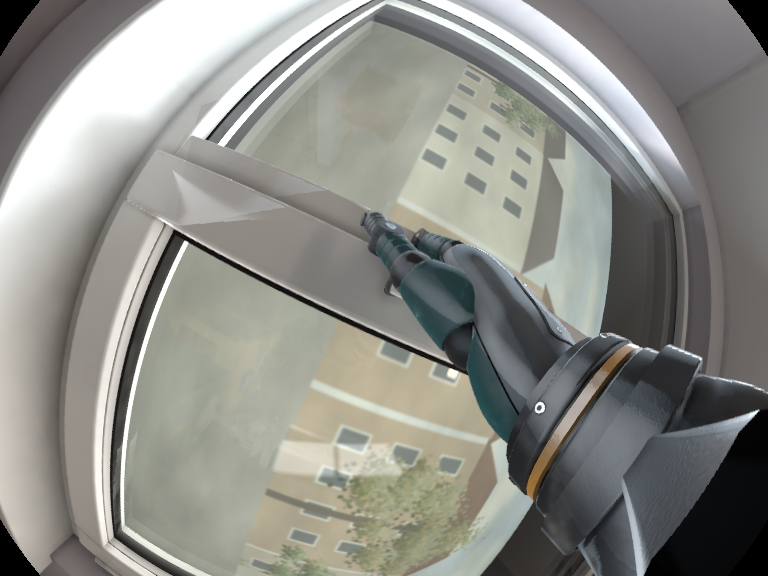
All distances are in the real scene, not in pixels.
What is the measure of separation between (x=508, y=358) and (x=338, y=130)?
8.007ft

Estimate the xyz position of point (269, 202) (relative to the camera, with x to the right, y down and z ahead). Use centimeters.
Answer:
(-9.6, -7.2, 20.5)

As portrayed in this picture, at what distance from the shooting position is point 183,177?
0.19 m

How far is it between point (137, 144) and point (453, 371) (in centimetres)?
215.9

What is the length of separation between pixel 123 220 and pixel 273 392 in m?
1.82

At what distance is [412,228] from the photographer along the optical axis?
6.778ft

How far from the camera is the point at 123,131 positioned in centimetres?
15.0

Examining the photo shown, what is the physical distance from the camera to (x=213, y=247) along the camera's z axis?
193mm

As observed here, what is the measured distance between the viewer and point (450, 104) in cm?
234.2

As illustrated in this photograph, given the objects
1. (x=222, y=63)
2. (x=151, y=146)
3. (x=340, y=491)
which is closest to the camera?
(x=151, y=146)

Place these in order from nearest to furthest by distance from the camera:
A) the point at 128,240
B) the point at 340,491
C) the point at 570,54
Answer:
1. the point at 128,240
2. the point at 570,54
3. the point at 340,491

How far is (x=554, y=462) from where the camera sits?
1.83 inches

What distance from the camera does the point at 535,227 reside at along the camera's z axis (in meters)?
2.36

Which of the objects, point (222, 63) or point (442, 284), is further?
point (222, 63)

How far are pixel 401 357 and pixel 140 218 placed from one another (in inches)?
74.08

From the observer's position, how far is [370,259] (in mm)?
217

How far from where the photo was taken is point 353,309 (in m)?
0.21

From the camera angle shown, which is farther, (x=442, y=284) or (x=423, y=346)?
(x=423, y=346)

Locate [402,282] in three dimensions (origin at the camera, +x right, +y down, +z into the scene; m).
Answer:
(0.008, -0.002, 0.120)

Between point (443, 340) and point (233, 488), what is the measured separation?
2464mm

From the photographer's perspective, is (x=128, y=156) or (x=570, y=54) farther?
(x=570, y=54)

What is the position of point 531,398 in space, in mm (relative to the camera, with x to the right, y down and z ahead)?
(40, 30, 62)

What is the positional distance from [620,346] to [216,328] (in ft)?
6.81
